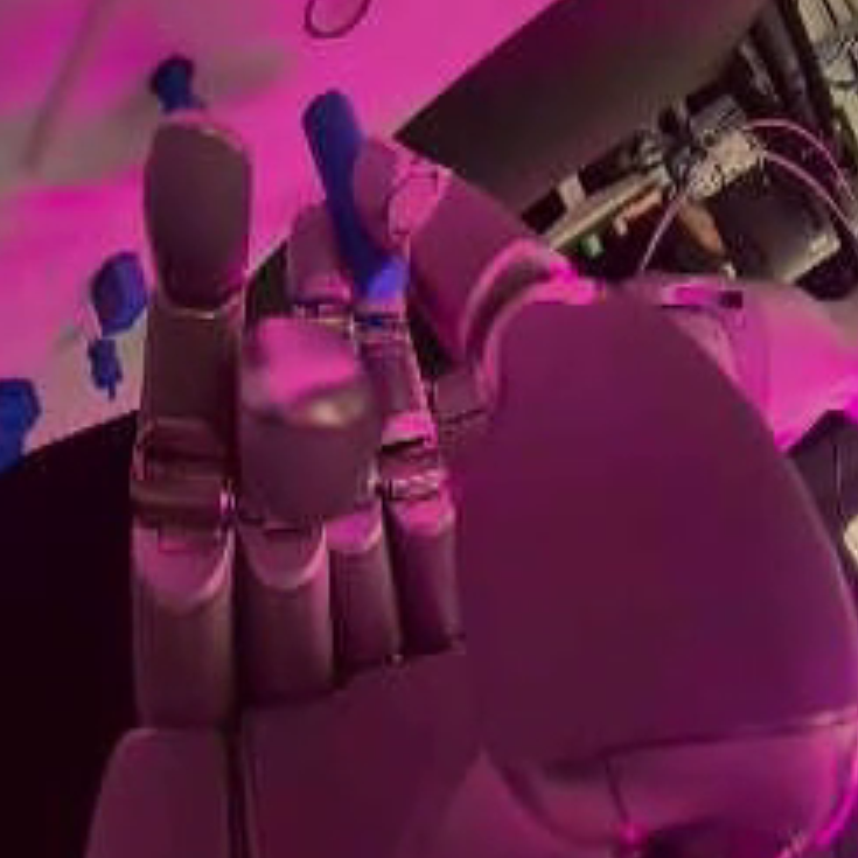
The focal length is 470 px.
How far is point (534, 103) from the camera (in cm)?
31.4
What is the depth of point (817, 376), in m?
0.340
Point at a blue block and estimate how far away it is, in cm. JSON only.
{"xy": [117, 288], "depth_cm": 14.5}
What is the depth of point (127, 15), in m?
0.079
